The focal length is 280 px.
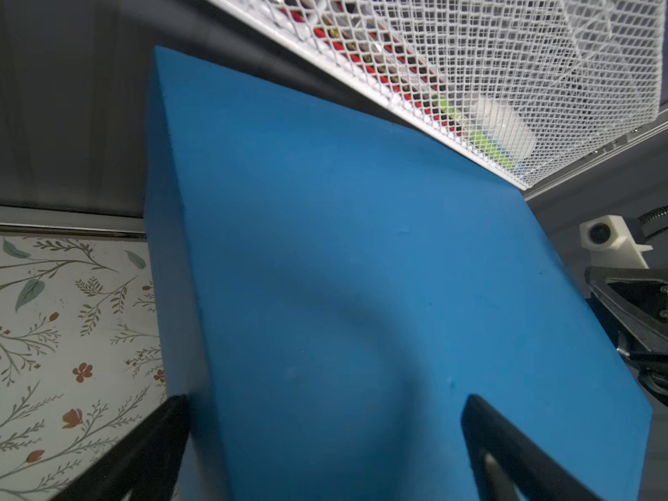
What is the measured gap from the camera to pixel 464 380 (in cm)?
12.2

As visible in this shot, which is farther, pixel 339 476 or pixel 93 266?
pixel 93 266

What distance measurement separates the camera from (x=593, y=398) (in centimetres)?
19.1

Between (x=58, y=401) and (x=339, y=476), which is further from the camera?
(x=58, y=401)

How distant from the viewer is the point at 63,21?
0.585 ft

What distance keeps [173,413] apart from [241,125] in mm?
103

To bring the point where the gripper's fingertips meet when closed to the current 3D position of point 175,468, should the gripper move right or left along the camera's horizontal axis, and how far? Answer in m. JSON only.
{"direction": "left", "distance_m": 0.046}

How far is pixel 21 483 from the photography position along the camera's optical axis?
0.761ft

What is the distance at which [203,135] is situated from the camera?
10.5 centimetres

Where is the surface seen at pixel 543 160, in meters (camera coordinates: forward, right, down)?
(0.284, 0.205, -0.083)

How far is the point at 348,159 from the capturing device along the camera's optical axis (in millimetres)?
148

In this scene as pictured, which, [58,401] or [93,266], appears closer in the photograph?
[58,401]

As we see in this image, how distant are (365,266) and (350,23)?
9.5 centimetres

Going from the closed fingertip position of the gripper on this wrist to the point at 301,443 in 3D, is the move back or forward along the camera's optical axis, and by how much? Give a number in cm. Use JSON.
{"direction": "back", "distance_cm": 1.9}

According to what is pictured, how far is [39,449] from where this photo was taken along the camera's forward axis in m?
0.24

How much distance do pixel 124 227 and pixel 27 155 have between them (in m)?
0.12

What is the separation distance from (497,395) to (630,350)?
0.755ft

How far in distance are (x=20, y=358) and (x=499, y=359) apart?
404 millimetres

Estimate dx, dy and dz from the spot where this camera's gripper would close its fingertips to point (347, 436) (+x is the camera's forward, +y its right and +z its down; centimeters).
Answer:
(-1.2, 0.8, 0.1)

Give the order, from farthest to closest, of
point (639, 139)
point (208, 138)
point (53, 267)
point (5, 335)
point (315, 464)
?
point (639, 139)
point (53, 267)
point (5, 335)
point (208, 138)
point (315, 464)

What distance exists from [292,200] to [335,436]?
0.259 ft

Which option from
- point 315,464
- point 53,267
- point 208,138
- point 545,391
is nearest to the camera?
point 315,464

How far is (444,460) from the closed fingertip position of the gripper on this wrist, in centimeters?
4.5

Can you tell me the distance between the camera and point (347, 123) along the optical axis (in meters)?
0.16

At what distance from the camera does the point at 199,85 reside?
0.380ft

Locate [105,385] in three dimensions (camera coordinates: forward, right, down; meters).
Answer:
(0.289, -0.245, 0.135)

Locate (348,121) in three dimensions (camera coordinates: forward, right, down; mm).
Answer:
(165, 8, -71)
